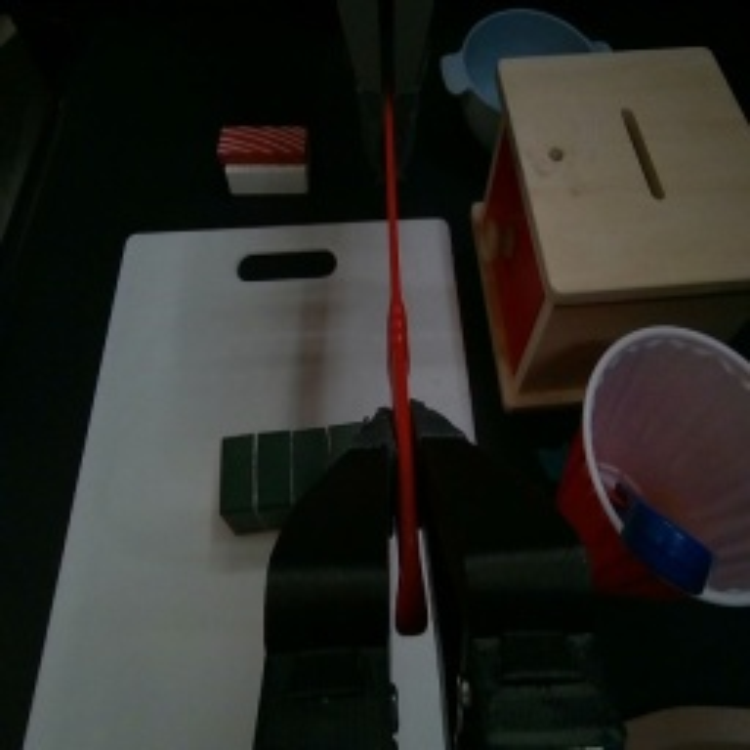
1. Find the depth of the roll.
It's about 27.3 cm away.
2. If I'm looking through this camera, how far away is the red-and-white toy?
Depth: 37.5 cm.
3. How long is the red-and-white toy physically?
I make the red-and-white toy about 7.1 cm.
